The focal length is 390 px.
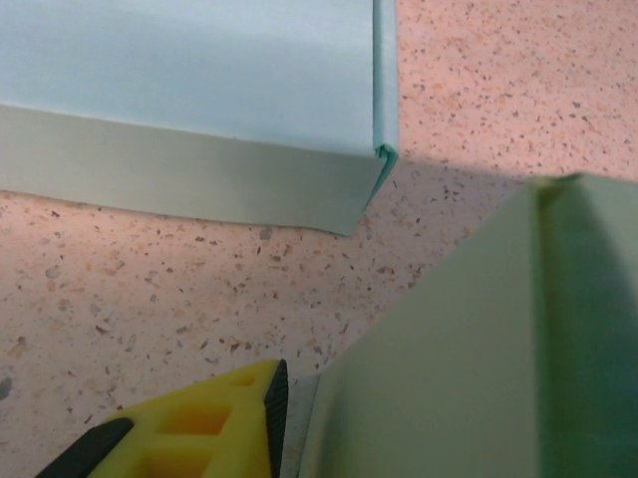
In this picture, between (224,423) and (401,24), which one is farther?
(401,24)

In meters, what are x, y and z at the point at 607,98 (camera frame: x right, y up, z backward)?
(0.150, 0.073, -0.199)

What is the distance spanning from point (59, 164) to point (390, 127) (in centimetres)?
9.6

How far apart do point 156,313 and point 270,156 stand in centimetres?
6.0

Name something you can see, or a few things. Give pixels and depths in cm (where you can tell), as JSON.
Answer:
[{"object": "green box", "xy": [459, 378]}, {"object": "blue box", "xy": [199, 60], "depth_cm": 10.8}]

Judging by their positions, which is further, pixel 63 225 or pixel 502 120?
pixel 502 120

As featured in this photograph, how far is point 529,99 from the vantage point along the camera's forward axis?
0.189 metres

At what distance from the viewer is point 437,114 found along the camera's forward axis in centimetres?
17.4

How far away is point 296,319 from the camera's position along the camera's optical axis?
0.125 meters

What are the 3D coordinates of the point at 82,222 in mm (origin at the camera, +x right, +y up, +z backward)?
(-78, 5, -127)

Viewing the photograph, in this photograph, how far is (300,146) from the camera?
0.102 m

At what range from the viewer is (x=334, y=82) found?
11.3 cm

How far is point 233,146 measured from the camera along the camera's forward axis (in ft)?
0.337

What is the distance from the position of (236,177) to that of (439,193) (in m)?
0.084

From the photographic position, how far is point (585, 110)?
0.192 metres

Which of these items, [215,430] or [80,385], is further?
[80,385]

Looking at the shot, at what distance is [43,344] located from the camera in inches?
4.34

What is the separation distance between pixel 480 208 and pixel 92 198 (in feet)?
0.468
